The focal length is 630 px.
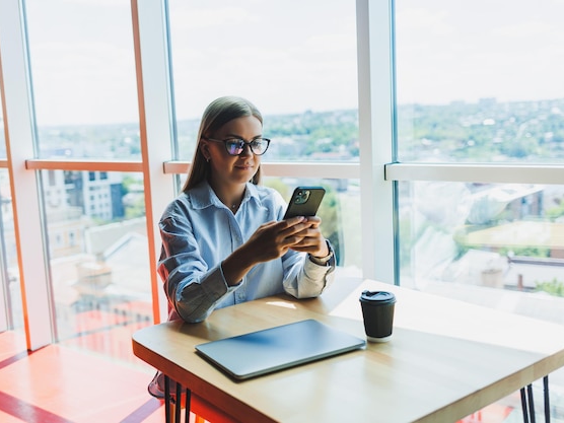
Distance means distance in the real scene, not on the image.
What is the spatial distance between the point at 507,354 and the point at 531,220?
88 centimetres

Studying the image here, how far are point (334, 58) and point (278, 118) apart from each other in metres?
0.38

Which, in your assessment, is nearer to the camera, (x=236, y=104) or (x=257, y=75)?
(x=236, y=104)

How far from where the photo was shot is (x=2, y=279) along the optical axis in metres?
4.19

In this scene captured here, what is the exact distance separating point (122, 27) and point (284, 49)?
1.00 metres

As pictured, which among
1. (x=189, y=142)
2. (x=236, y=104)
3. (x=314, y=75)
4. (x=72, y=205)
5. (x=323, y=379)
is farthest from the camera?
(x=72, y=205)

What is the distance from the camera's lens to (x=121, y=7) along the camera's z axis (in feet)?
10.4

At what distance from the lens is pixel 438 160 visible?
88.4 inches

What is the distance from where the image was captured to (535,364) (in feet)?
4.00

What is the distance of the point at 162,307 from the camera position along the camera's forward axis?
3.01 meters

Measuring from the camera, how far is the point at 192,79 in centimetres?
300

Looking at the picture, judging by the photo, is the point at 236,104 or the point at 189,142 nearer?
the point at 236,104

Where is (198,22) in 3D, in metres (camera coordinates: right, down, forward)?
(-0.39, -0.88, 2.94)

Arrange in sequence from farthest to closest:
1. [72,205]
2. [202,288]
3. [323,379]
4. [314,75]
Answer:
[72,205] > [314,75] > [202,288] > [323,379]

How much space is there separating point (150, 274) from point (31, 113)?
142 cm

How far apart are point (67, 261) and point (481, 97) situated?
104 inches

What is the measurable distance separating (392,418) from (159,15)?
2417 millimetres

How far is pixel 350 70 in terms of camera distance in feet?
7.94

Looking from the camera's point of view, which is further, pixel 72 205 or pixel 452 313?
pixel 72 205

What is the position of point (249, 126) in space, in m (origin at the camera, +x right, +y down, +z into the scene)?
(-0.09, -0.24, 1.82)

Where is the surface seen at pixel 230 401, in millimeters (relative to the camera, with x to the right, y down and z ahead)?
(-92, 339, 1134)

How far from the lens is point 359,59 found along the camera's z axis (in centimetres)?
219

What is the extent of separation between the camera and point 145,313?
11.0 feet
